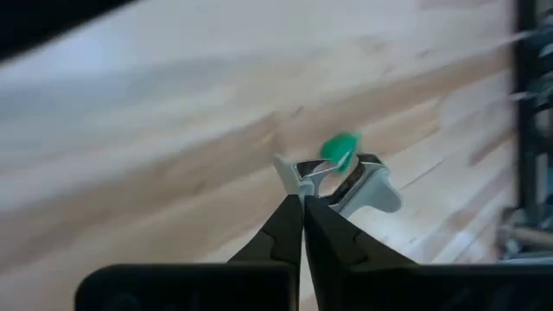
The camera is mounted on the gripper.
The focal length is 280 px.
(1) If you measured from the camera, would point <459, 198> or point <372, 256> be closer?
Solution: point <372, 256>
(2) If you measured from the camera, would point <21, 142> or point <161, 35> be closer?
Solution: point <21, 142>
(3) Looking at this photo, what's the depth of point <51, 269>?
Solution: about 148 mm
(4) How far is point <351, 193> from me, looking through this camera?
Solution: about 166 mm
